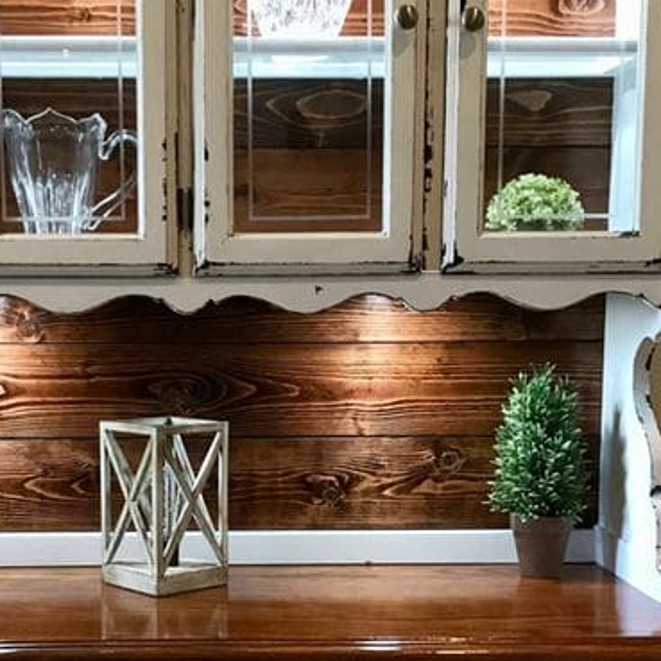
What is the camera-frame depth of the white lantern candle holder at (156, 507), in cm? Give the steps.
Opposite edges: (163, 417), (163, 596)
Actual span across the view ≈ 27.3 cm
Span in pixels = 596 − 417 = 179 px
Focal length ≈ 1280 px
Distance from the camera = focal length × actual span ÷ span in pixels = 1280 × 27.3 ÷ 179 = 195.2 cm
